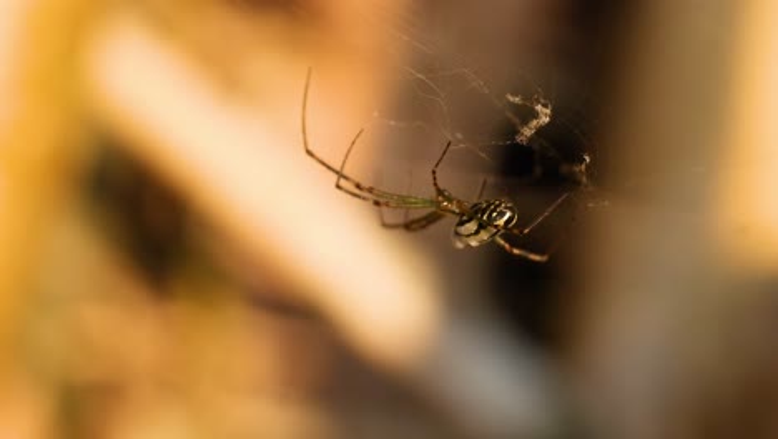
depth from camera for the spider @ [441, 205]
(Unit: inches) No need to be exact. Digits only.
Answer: 5
